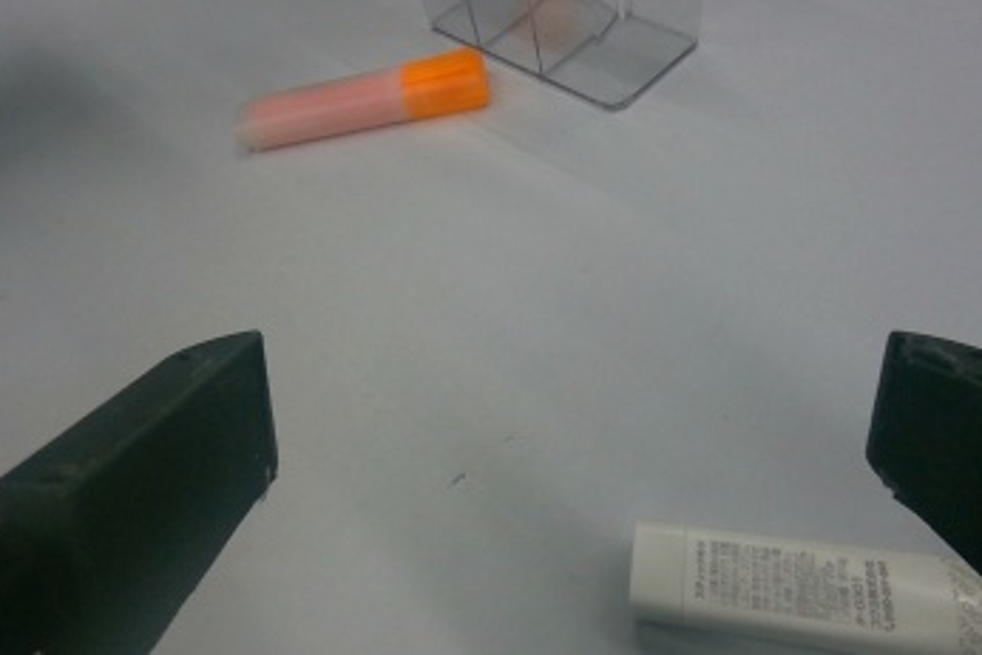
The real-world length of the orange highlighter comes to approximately 11.2cm.
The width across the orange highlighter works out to 2.1cm.
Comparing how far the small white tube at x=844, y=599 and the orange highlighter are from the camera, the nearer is the small white tube.
